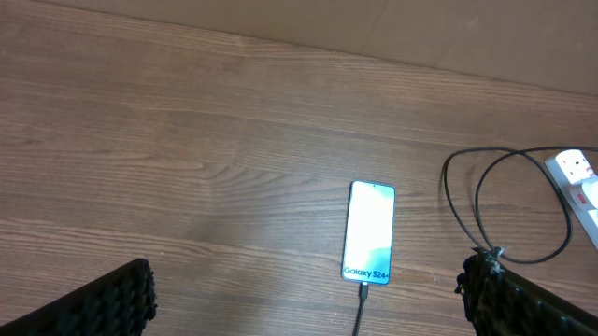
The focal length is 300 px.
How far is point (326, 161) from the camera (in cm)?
51.8
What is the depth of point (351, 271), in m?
0.468
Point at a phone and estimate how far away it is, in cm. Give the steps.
Location: (370, 216)
Opposite edges: (365, 281), (375, 183)
Size in pixels = sqrt((375 - 365)^2 + (281 - 183)^2) = 99 px
Physical size ≈ 15.7 cm
Depth = focal length * physical size / size in pixels = 300 * 15.7 / 99 = 47.6 cm
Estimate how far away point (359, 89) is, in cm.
56.4
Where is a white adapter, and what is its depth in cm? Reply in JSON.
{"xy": [570, 168], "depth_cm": 53.0}
